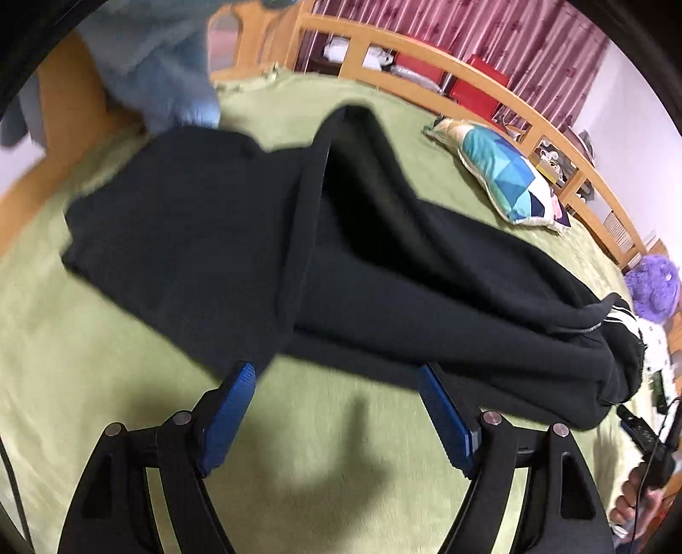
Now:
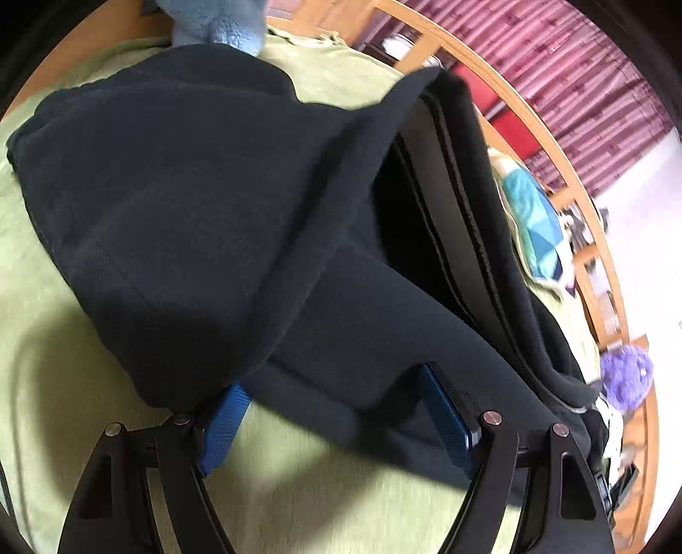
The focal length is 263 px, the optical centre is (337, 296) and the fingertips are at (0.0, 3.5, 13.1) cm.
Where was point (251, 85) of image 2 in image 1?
[226, 155]
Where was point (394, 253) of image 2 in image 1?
[361, 247]
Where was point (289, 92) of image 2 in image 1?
[255, 152]
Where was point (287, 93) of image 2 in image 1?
[254, 154]
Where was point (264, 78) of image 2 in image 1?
[233, 146]
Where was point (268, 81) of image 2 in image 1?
[237, 147]
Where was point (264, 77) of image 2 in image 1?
[232, 145]
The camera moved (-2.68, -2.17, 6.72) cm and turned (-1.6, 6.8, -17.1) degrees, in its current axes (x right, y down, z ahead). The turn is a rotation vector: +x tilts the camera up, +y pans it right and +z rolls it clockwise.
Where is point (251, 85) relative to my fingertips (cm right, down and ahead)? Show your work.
Match in image 1: (226, 155)
Lens distortion: too large to triangulate
Estimated depth ≈ 16.1 cm
Right of the camera ≈ -7.4 cm
Down from the camera ≈ -18.0 cm
From the fingertips = (right, down, depth) − fingertips = (-7.4, -18.0, 16.1) − (0.0, 3.5, 13.1) = (-7.4, -21.5, 3.0) cm
Between the fingers? no
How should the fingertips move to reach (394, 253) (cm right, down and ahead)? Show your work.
Match in image 1: (361, 247)
Lens distortion: small
With the camera's turn undone = (361, 247) rotated by (1.6, -6.8, 17.1) degrees = (345, 244)
Disparity in x = 345 − 394 = -49 px
Pixels from centre = 345 − 337 = 8 px
Depth = (focal length × move right − pixels from centre × move ahead) / disparity = (263 × (-2.68) − 8 × 6.72) / (-49) = (-704.84 − 53.76) / (-49) = -758.6 / (-49) = 15.5 cm
Right of the camera ≈ 3.5 cm
Down from the camera ≈ -2.6 cm
From the fingertips = (right, down, depth) − fingertips = (3.5, -2.6, 15.5) − (0.0, 3.5, 13.1) = (3.5, -6.1, 2.4) cm
Between the fingers? no
